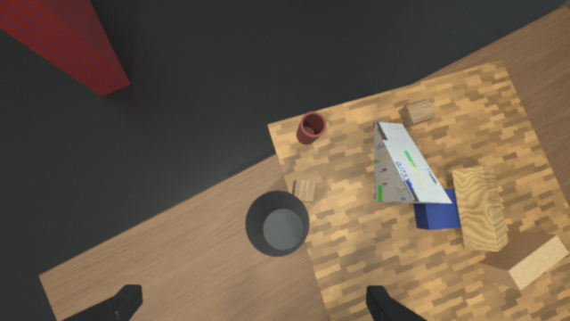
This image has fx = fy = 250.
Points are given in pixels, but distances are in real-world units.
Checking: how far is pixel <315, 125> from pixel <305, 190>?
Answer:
~10 cm
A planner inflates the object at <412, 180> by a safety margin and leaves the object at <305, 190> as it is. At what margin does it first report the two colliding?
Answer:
~10 cm
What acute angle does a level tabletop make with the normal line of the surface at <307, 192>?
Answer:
~90°
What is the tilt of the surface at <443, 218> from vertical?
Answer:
~90°
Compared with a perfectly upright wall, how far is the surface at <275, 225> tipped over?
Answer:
~90°
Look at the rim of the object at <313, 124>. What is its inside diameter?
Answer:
~3 cm
